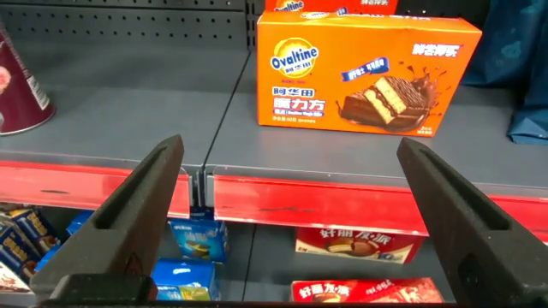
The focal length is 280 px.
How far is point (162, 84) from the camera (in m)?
0.360
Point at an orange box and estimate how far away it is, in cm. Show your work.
Location: (364, 73)
Opposite edges: (258, 68), (460, 78)
Size in the image = √((460 − 258)² + (78 − 68)²) = 202 px
Physical size ≈ 17.3 cm
Distance from the camera = focal length × physical size / size in the image = 280 × 17.3 / 202 = 24.0 cm
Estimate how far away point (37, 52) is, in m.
0.443
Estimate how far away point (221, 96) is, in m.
0.337
